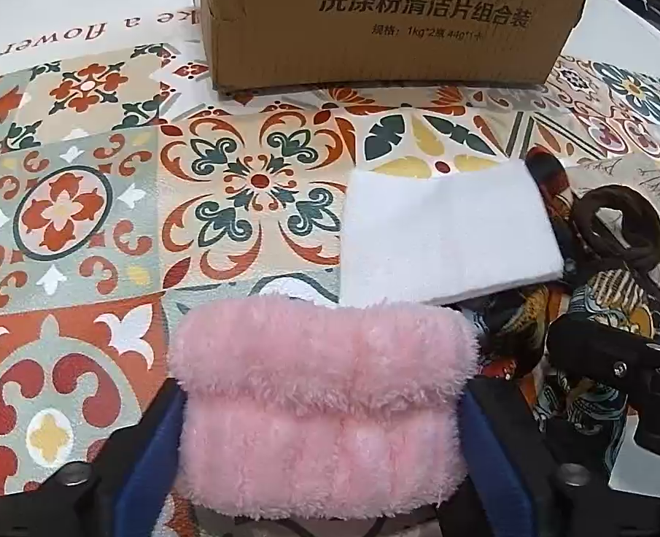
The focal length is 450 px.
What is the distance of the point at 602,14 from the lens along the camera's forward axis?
1.554ft

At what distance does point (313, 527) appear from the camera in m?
0.121

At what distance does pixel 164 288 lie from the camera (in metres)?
0.158

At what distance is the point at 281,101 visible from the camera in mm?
227

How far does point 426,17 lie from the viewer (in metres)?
0.209

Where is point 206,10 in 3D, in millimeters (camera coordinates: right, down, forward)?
(-61, -128, 191)

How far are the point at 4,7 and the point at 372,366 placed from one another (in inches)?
18.06

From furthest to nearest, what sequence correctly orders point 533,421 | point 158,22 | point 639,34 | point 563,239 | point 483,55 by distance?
1. point 639,34
2. point 158,22
3. point 483,55
4. point 563,239
5. point 533,421

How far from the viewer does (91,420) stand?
0.418 ft

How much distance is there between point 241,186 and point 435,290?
95mm

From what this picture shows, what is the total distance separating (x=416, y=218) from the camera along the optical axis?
173 millimetres

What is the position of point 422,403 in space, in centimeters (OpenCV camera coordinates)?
(2.0, 2.9, 9.3)

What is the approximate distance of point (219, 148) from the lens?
0.202 m

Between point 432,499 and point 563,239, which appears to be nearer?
point 432,499

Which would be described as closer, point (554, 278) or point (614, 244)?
point (554, 278)

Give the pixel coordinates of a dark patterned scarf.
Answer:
[591,314]

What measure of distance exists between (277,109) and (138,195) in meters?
0.087

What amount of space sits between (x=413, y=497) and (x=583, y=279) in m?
0.107
